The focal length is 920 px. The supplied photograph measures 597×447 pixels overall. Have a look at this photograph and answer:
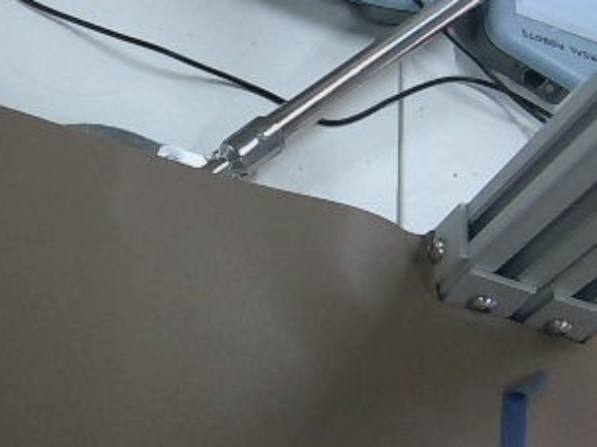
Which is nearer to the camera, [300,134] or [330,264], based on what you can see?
[330,264]

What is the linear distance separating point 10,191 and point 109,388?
7.9 cm

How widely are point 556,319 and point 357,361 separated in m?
0.083

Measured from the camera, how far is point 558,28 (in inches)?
24.54

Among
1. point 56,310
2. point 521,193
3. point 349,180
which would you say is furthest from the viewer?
point 349,180

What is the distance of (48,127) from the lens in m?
0.330

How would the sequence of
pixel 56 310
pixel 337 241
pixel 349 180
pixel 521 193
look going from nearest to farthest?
pixel 56 310 < pixel 521 193 < pixel 337 241 < pixel 349 180

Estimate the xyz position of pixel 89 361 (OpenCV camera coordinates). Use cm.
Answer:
(-6.6, 4.4, 28.6)

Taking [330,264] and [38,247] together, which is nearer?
[38,247]

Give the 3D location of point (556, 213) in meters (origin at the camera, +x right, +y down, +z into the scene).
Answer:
(0.085, -0.003, 0.319)

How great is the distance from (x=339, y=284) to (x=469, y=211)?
0.182ft

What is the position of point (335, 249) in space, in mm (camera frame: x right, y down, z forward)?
(14, 10, 350)

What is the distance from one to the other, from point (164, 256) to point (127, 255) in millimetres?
14

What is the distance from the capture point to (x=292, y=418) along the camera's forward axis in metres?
0.304

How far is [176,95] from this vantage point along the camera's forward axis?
1.666 ft

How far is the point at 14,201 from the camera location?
30.7 cm

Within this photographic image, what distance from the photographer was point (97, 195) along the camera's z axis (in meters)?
0.322

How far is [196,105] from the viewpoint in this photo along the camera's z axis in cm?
50.9

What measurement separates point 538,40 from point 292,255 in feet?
1.098

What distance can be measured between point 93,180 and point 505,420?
0.169 m

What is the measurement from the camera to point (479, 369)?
1.129ft

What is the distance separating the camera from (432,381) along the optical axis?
333mm
